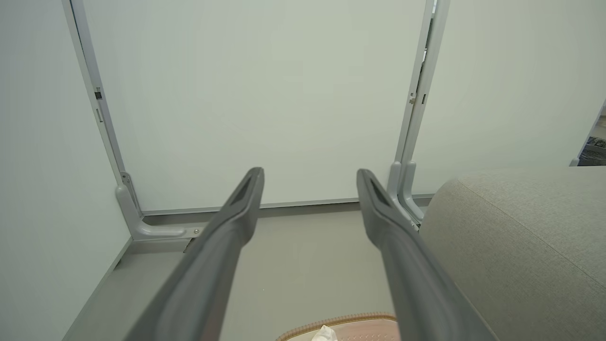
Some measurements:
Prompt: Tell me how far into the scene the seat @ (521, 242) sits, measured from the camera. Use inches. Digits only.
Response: 16.5

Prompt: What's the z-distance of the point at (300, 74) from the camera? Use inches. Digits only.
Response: 28.2

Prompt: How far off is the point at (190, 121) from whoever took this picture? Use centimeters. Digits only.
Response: 71.8

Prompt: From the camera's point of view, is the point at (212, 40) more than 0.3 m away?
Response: Yes.

